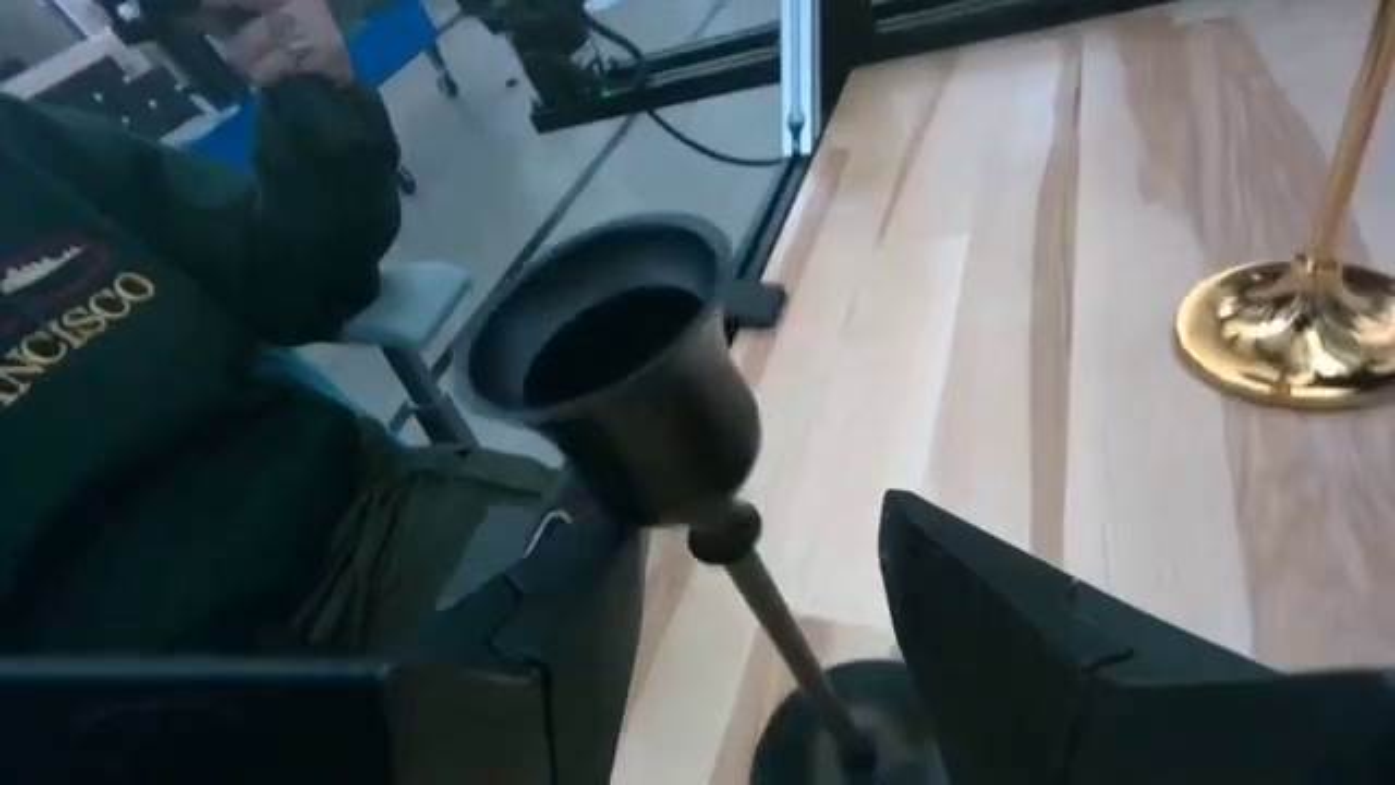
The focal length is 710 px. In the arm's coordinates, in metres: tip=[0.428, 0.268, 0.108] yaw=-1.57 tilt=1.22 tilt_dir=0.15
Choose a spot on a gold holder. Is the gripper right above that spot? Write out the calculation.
Gold holder: pixel (1287, 323)
Spot straight below the gripper: (770, 518)
Gap right in the picture ≈ 0.144 m
Gap up in the picture ≈ 0.111 m
Picture right, in the arm's axes = (cos(yaw), sin(yaw)) = (cos(-1.57), sin(-1.57)) = (0.001, -1.000)
Picture up, in the arm's axes = (-sin(yaw), cos(yaw)) = (1.000, 0.001)
Move = gap right × picture right + gap up × picture up = 0.144 × (0.001, -1.000) + 0.111 × (1.000, 0.001) = (0.111, -0.144) m
Target = tip + move = (0.428, 0.268) + (0.111, -0.144) = (0.539, 0.124) m
Distance to move = √(0.111² + (-0.144)²) = 0.182 m
Lined up (within 0.02 m)? 0.182 ≥ 0.02, so no
